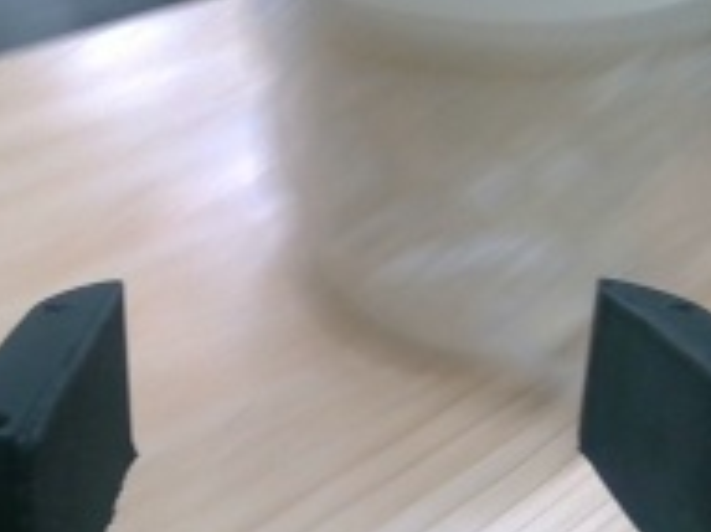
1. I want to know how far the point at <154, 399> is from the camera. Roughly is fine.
0.28 metres.
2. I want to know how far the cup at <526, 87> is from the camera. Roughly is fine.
0.22 metres.
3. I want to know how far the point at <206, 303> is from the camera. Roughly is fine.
0.31 metres.
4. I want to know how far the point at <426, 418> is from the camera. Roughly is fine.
0.28 metres.
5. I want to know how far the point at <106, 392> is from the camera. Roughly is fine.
0.09 metres.
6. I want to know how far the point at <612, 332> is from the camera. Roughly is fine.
0.10 metres.
